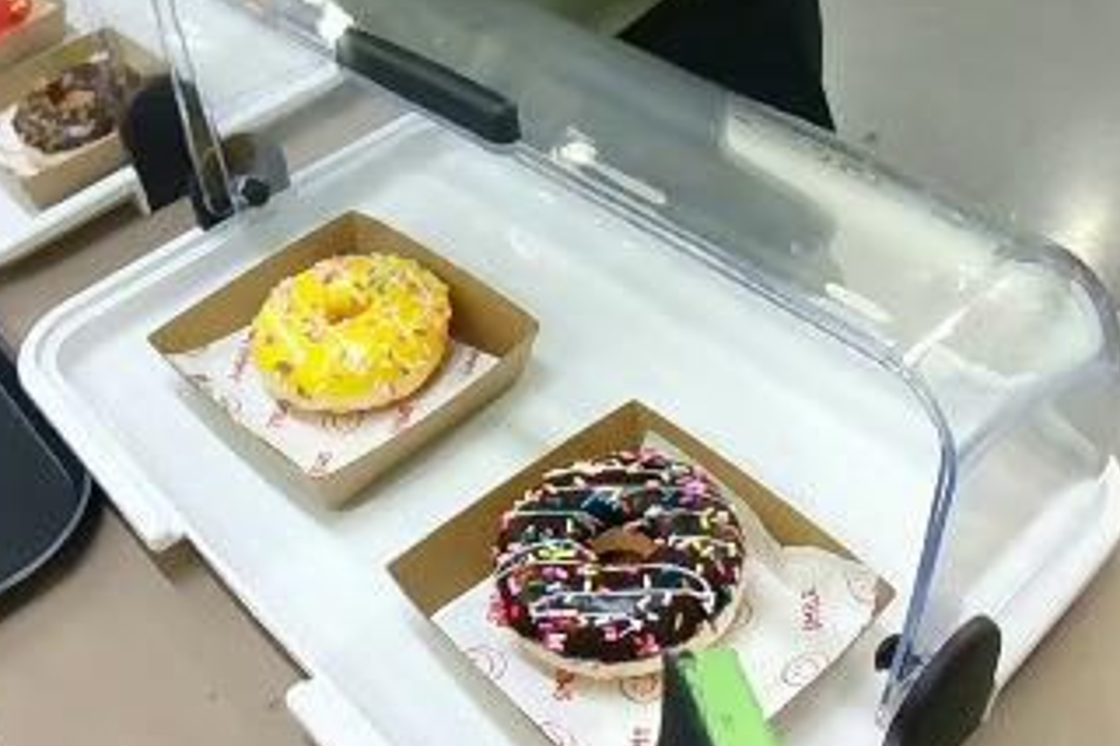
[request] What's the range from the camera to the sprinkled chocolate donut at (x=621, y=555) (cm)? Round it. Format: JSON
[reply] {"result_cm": 45}
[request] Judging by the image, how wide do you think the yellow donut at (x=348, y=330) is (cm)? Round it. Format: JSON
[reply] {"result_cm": 9}
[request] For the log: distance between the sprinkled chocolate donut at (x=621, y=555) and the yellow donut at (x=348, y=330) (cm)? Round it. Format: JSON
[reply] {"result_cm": 18}
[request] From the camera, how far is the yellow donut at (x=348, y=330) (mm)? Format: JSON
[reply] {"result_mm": 565}
